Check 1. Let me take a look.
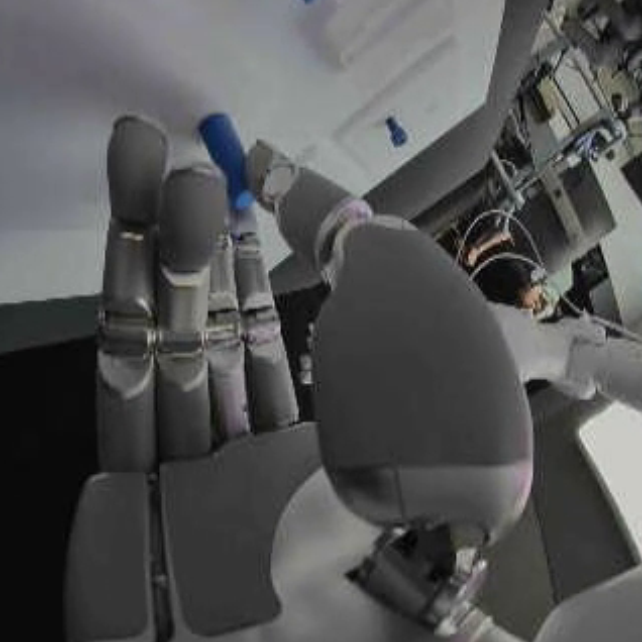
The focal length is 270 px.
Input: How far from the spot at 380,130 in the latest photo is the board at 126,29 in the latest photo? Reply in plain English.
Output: As the crow flies, the board at 126,29 in the latest photo to the spot at 380,130 in the latest photo is 20.1 centimetres.
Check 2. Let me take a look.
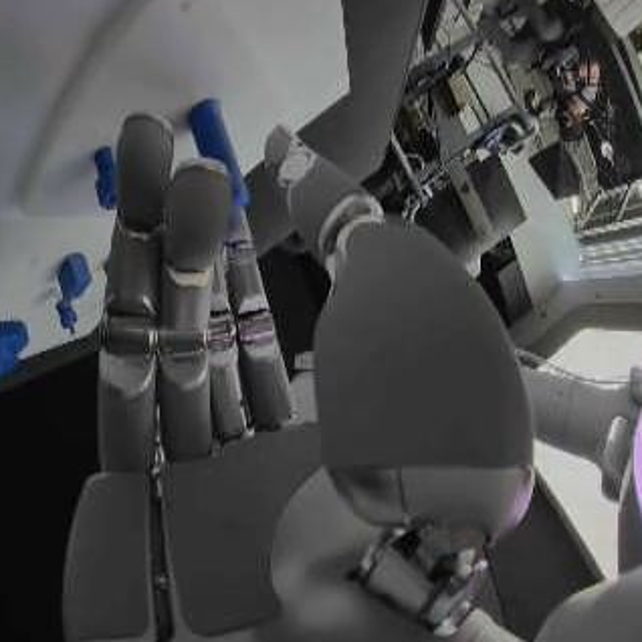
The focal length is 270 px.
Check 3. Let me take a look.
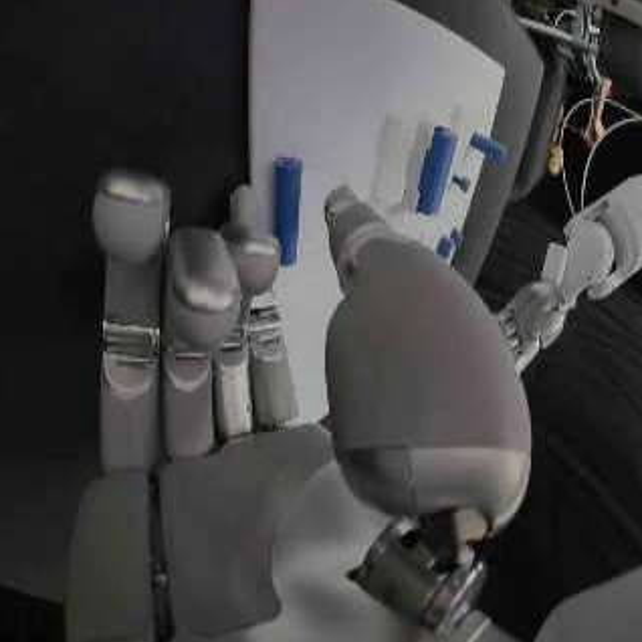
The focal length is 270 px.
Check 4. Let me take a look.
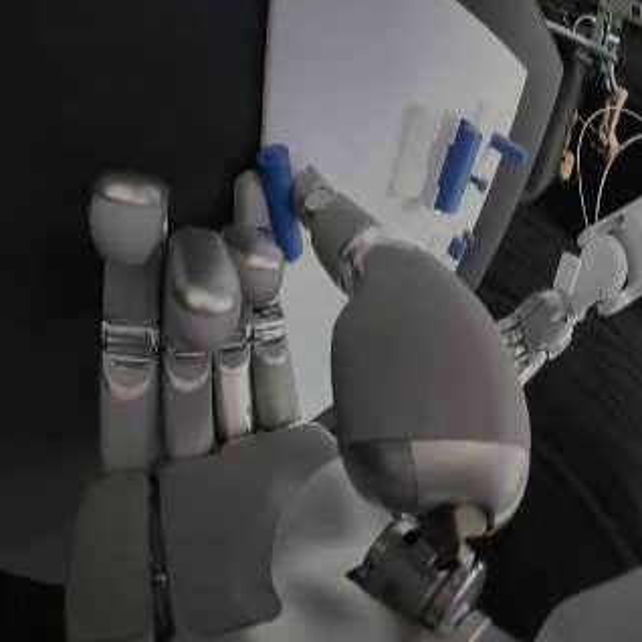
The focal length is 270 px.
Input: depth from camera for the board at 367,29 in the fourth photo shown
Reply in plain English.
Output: The distance between the camera and the board at 367,29 in the fourth photo shown comes out to 9.9 centimetres.
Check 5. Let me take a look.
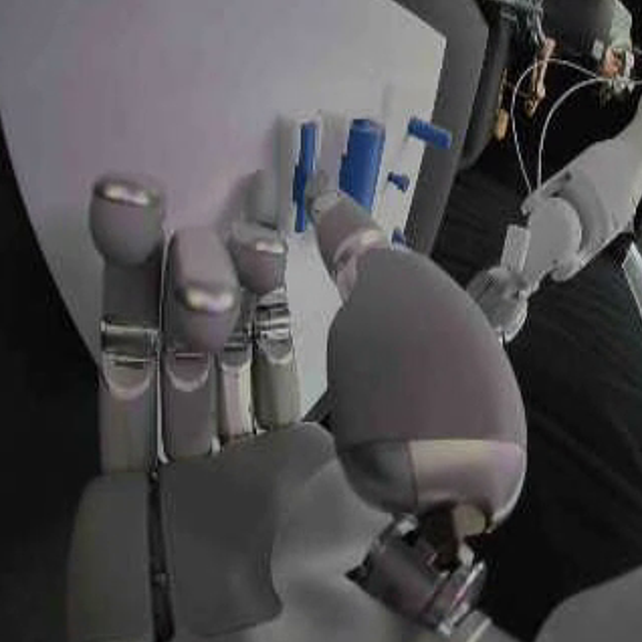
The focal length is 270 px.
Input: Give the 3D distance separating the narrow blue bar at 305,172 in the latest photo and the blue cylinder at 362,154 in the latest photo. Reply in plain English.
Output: A straight line from the narrow blue bar at 305,172 in the latest photo to the blue cylinder at 362,154 in the latest photo would be 3.7 centimetres long.
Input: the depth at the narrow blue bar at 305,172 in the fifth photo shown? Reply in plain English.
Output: The estimated depth of the narrow blue bar at 305,172 in the fifth photo shown from the camera is 12.6 centimetres.
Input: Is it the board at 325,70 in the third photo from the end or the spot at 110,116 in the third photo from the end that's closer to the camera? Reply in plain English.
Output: Of the board at 325,70 in the third photo from the end and the spot at 110,116 in the third photo from the end, the camera is closer to the spot at 110,116 in the third photo from the end.
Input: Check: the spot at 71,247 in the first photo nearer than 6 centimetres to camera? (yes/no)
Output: No
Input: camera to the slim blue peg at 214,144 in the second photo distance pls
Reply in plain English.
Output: Relative to the camera, the slim blue peg at 214,144 in the second photo sits at a depth of 9.9 centimetres.
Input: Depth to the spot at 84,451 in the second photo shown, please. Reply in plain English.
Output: The distance between the lens and the spot at 84,451 in the second photo shown is 59.3 centimetres.
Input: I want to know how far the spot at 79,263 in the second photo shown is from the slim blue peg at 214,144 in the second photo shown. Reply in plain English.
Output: The estimated distance from the slim blue peg at 214,144 in the second photo shown to the spot at 79,263 in the second photo shown is 11.1 centimetres.
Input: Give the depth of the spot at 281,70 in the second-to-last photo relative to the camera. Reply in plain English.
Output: The camera sees the spot at 281,70 in the second-to-last photo at a depth of 8.9 centimetres.
